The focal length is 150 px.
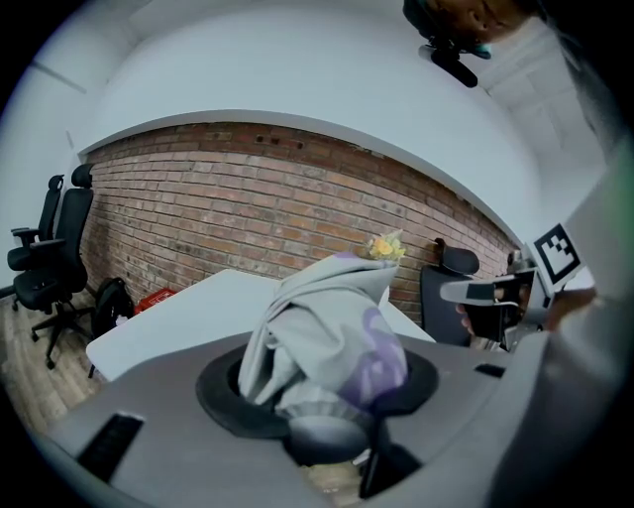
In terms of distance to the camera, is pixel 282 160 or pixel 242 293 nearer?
pixel 242 293

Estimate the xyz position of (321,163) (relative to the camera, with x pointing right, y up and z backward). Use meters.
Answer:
(0.026, 0.410, -0.605)

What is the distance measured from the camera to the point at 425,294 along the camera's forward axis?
1.814ft

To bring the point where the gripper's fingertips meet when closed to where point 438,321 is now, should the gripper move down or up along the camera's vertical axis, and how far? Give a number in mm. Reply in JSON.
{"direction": "down", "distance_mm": 249}

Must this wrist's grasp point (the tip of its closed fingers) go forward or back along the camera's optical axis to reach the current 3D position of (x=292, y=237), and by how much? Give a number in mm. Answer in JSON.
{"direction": "forward", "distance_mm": 533}

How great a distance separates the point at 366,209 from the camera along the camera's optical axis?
2.122 feet

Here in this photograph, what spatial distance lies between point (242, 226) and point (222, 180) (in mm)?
247

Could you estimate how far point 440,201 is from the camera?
26.09 inches

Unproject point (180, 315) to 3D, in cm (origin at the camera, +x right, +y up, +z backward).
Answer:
(-31.6, -14.0, -26.6)

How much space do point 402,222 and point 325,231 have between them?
0.39m

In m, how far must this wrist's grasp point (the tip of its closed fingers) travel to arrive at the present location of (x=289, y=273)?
0.57

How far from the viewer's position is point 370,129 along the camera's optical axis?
1.526 ft

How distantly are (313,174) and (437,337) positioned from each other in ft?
3.02

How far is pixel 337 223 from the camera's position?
64.7 cm

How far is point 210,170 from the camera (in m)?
0.57

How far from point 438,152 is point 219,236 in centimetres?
108.9

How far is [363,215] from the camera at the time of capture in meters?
0.65

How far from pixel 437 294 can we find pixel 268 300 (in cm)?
71.4

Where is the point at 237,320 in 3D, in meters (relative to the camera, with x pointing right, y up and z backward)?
(-0.192, -0.161, -0.326)

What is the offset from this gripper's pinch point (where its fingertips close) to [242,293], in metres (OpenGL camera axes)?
(-0.254, -0.074, -0.355)

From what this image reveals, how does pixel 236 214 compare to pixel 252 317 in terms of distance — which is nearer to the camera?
pixel 252 317

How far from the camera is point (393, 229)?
0.67 meters

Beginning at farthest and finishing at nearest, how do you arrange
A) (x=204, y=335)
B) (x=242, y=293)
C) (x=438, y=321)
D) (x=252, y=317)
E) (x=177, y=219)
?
(x=177, y=219), (x=438, y=321), (x=242, y=293), (x=252, y=317), (x=204, y=335)

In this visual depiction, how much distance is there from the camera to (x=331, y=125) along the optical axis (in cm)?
47.2

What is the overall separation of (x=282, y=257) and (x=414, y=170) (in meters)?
0.80

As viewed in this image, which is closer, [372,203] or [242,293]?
[242,293]

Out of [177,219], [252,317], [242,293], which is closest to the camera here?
[252,317]
